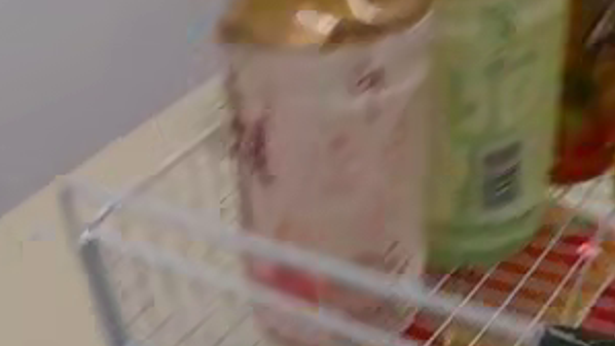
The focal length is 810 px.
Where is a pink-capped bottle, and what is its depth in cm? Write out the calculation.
Position in the image: (326, 27)
Edge pixels: (227, 58), (428, 58)
Apparent size = 428 − 227 = 201 px
True size ≈ 5.7 cm
Distance = focal length × true size / apparent size = 810 × 5.7 / 201 = 23.0 cm
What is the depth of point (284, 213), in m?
0.243
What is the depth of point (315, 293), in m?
0.258
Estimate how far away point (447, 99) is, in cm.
26.2
